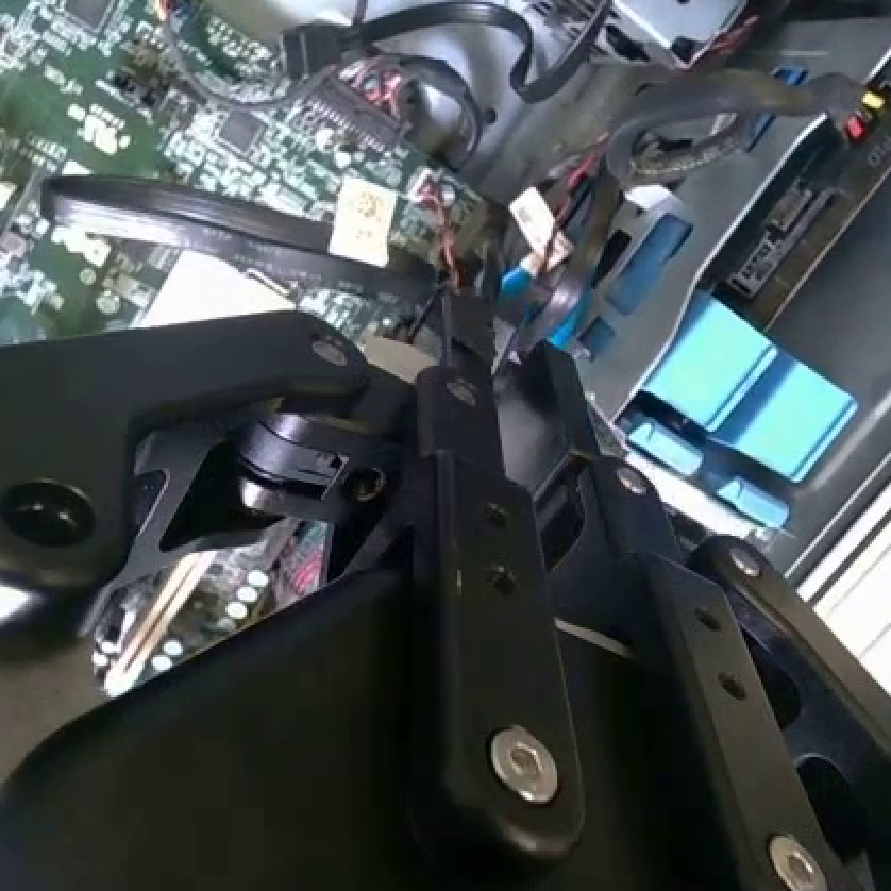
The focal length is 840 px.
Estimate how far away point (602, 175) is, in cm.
22.2
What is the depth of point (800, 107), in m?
0.143
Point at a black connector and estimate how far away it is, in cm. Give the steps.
Position in the image: (313, 47)
Opposite edges: (281, 52), (345, 52)
Apparent span = 345 - 281 = 64 px
Real span ≈ 2.0 cm
Distance from the camera = focal length × real span / apparent span = 840 × 2.0 / 64 = 26.2 cm
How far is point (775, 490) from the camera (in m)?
0.220
